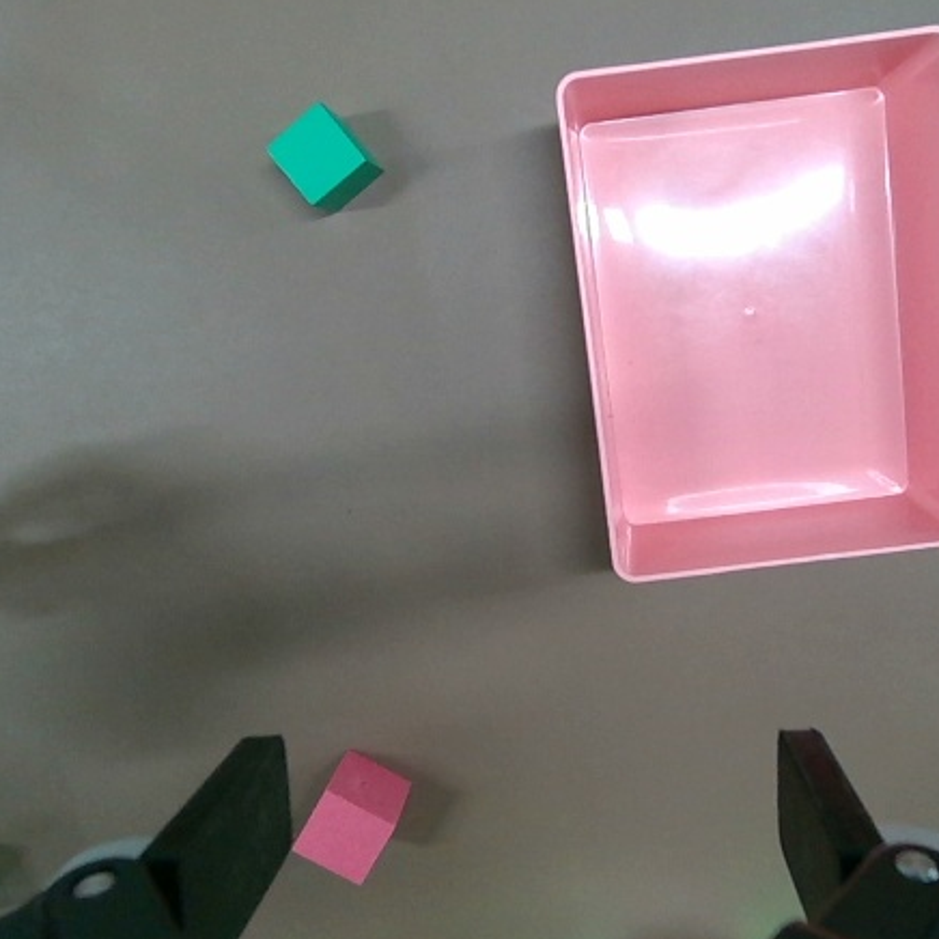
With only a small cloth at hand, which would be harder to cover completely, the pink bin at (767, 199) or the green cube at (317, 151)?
The pink bin.
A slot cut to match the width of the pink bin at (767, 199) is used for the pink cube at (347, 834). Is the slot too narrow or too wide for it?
Too wide.
